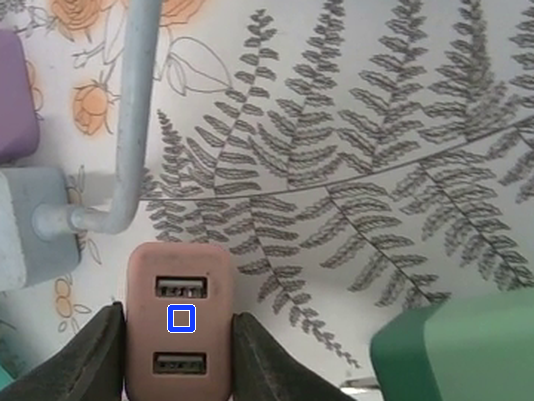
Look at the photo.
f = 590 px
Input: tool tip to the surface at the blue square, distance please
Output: 1.3 cm
